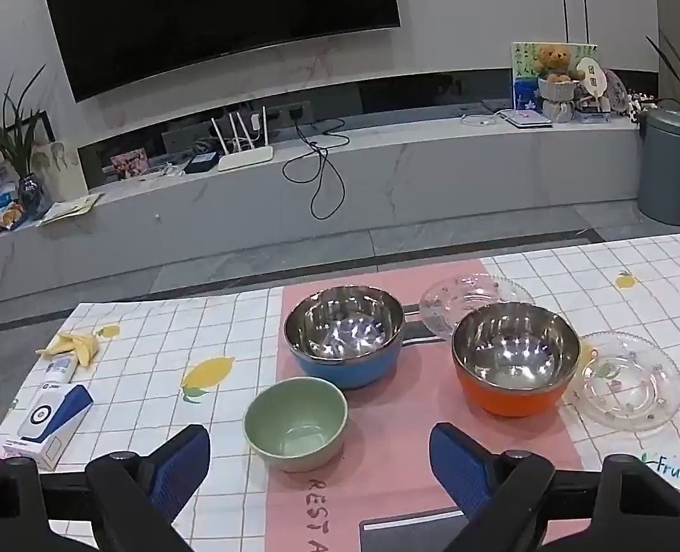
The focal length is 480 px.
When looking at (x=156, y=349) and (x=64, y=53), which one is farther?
(x=64, y=53)

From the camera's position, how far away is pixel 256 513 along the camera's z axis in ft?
1.235

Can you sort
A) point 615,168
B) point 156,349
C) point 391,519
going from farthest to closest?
1. point 615,168
2. point 156,349
3. point 391,519

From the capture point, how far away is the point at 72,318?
0.711 metres

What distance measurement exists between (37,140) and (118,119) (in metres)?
0.375

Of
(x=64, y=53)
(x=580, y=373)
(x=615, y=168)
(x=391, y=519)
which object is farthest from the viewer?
(x=615, y=168)

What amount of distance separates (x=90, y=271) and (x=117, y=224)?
243 mm

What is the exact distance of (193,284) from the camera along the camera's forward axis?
154.3cm

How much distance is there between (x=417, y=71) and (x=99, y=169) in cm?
130.3

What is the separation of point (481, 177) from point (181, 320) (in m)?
1.231

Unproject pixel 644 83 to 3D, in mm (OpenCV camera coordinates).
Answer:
(1296, -848, 1603)

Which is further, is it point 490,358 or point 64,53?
point 64,53

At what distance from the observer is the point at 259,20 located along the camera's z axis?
1410mm

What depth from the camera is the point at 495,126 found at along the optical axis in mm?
1573

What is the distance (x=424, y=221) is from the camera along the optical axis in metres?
1.649

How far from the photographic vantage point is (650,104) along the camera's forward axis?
148.5cm

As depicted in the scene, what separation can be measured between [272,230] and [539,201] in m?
0.966

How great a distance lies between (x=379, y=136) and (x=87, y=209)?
3.528ft

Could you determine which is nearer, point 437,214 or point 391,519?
point 391,519

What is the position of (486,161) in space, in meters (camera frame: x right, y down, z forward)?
(0.501, -0.395, 1.543)

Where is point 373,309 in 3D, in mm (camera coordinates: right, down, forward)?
(37, 37, 528)

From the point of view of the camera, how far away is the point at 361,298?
0.536m

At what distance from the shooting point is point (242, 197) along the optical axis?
1.566m
